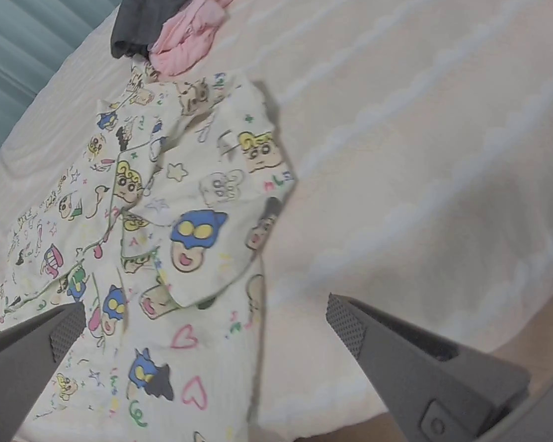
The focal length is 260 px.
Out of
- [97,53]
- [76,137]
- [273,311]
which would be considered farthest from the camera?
[97,53]

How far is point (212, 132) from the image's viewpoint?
22.1 cm

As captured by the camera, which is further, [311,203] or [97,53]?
[97,53]

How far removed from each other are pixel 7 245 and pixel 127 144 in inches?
19.43

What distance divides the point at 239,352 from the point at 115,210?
0.673 feet

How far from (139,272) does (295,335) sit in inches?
5.82

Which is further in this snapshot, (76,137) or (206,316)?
(76,137)

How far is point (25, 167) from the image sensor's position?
1.687 feet

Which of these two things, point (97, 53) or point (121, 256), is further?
point (97, 53)

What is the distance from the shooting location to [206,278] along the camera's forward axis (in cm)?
18.5

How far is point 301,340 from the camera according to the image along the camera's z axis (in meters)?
0.173

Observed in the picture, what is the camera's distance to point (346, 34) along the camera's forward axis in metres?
0.228

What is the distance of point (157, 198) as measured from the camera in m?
0.246

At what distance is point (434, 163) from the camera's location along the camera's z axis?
172 millimetres

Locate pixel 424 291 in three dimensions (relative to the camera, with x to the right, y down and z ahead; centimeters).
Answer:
(9.3, 4.5, 15.7)

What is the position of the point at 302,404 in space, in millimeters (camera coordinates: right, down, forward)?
(23, 121, 160)

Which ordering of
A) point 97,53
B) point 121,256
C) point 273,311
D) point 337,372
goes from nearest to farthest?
point 337,372 < point 273,311 < point 121,256 < point 97,53

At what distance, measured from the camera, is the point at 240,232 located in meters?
0.188

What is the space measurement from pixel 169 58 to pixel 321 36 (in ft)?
0.721

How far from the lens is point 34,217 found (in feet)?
1.148

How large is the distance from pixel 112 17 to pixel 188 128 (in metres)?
1.016

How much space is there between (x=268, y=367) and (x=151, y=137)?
25.1cm

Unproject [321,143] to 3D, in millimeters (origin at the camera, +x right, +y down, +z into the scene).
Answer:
(38, -61, 208)
